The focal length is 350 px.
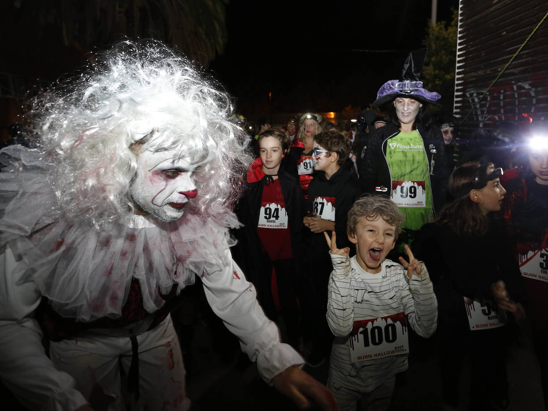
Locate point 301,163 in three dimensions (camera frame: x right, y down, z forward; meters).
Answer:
(0.41, -0.63, 5.25)

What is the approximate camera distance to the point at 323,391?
1.44 metres

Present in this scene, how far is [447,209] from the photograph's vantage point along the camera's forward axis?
9.07ft

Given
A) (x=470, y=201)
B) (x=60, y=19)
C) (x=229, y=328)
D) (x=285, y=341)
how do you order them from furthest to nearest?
(x=60, y=19)
(x=285, y=341)
(x=470, y=201)
(x=229, y=328)

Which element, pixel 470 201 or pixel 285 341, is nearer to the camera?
pixel 470 201

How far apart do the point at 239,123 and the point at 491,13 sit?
20.5ft

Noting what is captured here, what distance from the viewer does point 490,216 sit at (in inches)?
105

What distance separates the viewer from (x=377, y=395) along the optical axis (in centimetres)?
226

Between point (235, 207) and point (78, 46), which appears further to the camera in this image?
point (78, 46)

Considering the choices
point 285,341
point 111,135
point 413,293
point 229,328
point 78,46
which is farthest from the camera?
point 78,46

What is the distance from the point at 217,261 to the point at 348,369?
1172 mm

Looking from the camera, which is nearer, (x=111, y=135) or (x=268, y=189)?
(x=111, y=135)

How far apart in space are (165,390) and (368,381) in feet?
4.02

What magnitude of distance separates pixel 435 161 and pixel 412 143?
30cm

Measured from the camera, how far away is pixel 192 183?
156 cm

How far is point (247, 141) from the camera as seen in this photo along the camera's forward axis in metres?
1.88

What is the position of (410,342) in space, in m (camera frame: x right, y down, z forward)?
(1.35, 1.36, 3.50)

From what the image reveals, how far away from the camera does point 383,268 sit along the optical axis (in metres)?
2.39

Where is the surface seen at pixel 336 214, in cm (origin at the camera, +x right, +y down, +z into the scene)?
(63, 9, 355)

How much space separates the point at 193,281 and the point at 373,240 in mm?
1214

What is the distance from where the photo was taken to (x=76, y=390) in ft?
4.17

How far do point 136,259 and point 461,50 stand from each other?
795 centimetres

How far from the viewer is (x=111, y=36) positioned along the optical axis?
311 inches
